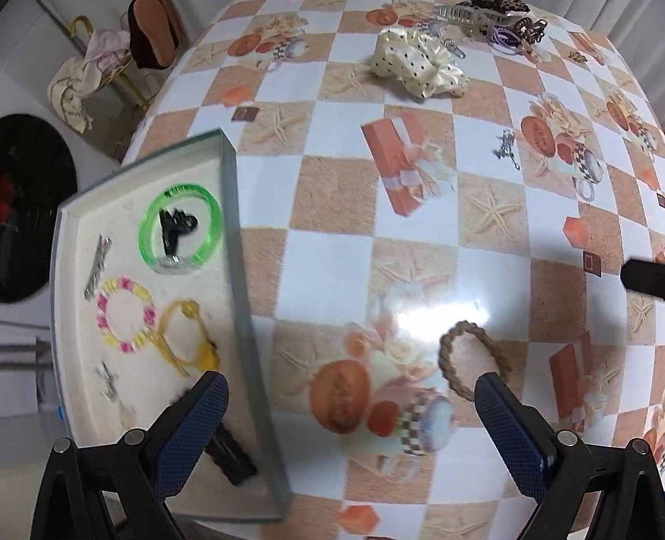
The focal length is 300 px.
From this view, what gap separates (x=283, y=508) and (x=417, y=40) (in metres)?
0.404

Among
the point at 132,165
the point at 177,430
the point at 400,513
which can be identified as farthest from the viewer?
the point at 132,165

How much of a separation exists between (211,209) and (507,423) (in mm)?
231

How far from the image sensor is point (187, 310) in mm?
211

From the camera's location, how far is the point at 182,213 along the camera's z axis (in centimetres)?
21.7

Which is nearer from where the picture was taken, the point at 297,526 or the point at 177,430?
the point at 177,430

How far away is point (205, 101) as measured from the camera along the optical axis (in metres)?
0.265

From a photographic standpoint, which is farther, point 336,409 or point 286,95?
point 286,95

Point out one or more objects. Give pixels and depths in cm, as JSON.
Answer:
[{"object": "black clip", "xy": [176, 226], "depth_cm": 21.6}]

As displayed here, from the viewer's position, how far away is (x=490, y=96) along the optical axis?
0.241 metres

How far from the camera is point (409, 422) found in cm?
18.5

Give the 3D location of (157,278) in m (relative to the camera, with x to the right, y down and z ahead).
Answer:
(-0.146, 0.005, 0.219)

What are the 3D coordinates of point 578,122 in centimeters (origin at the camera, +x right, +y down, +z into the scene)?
(27.9, -17.9, 22.7)

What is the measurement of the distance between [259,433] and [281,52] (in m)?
0.373

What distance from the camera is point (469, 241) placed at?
21.0 cm

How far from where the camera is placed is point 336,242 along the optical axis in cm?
21.9

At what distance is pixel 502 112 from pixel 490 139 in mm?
48

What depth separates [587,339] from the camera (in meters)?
0.181
